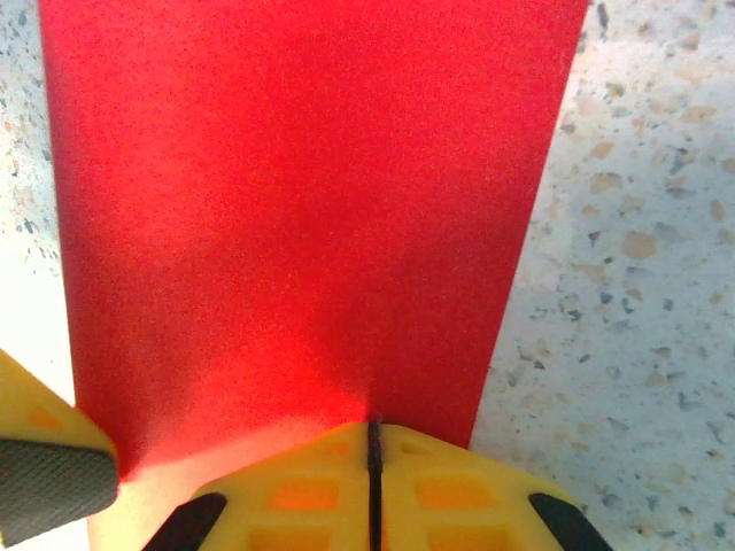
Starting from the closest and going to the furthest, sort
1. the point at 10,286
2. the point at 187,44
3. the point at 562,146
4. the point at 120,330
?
the point at 562,146 < the point at 187,44 < the point at 120,330 < the point at 10,286

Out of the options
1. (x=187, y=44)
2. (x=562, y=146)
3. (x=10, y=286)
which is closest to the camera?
(x=562, y=146)

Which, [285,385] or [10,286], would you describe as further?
[10,286]

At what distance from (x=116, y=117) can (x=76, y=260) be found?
0.043 metres

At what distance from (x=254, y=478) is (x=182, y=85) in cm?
7.7

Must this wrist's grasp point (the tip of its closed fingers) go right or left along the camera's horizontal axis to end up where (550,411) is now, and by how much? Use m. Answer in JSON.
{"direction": "right", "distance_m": 0.029}

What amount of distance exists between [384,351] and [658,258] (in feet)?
0.155

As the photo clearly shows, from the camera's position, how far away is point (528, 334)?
75 mm

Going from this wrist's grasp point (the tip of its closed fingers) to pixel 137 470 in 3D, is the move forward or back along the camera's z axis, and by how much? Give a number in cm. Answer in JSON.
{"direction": "forward", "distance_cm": 3.2}

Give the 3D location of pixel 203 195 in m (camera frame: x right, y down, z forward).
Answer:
(-0.035, -0.018, 0.095)

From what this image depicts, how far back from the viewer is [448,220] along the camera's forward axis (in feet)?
0.245

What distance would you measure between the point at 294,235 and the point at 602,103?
2.21 inches

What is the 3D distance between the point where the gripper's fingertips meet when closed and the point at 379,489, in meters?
0.020

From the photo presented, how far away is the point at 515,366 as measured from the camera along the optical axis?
0.252 ft

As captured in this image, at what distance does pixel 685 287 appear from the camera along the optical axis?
6.3 centimetres

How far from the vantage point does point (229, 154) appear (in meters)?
0.090

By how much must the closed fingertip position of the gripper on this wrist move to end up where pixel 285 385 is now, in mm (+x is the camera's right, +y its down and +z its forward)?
(-20, -12, 5)

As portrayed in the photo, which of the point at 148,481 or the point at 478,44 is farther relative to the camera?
the point at 148,481

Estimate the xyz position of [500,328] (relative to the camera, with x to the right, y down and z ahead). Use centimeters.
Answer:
(2.2, 0.8, 7.7)

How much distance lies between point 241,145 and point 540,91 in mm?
55

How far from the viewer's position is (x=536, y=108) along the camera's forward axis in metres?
0.066

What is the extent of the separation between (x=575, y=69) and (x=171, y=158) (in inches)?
3.15

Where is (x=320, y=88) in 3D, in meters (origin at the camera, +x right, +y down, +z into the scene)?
(-0.008, -0.033, 0.078)

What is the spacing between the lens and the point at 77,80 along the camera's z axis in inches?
4.06

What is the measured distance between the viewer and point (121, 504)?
0.132 metres

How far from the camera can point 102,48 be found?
3.84 inches

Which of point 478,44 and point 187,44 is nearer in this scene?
point 478,44
